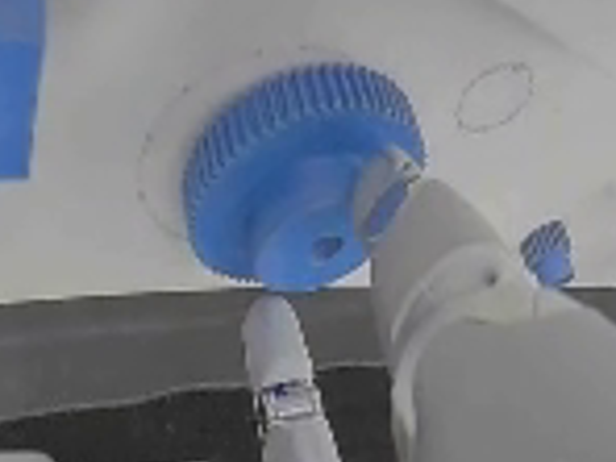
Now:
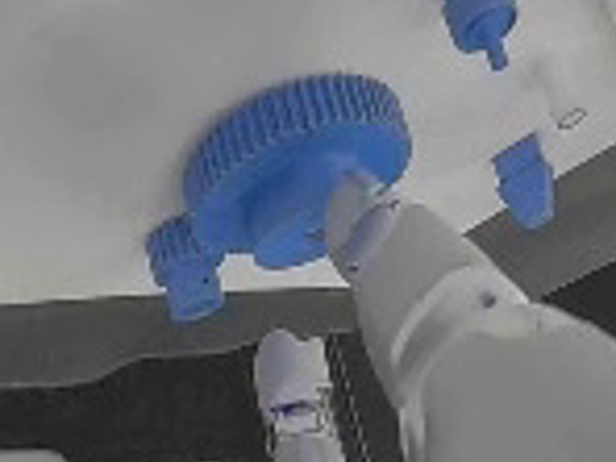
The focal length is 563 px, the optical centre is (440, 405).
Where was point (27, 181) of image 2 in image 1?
[504, 187]
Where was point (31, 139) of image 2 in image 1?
[523, 161]
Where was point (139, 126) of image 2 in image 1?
[572, 157]
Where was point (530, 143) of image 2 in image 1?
out of view
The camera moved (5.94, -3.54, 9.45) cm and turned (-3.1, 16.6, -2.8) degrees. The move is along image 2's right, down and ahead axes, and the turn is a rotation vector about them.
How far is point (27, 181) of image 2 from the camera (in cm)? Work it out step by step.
Match in image 1: (504, 187)
Lens distortion: too large to triangulate
Estimated depth ~ 9.9 cm
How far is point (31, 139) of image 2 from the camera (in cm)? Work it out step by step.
Match in image 1: (523, 161)
Lens distortion: too large to triangulate
Estimated depth ~ 8.9 cm
